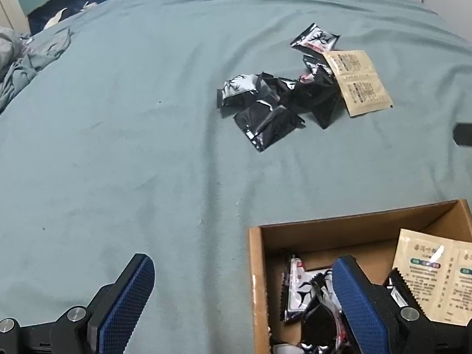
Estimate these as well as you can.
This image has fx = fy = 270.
teleop here, will the black packet seen at 265,122 fit between the pads at 9 centimetres open? Yes or no?
=> Yes.
the brown cardboard box or the black packet seen at 265,122 nearer to camera
=> The brown cardboard box.
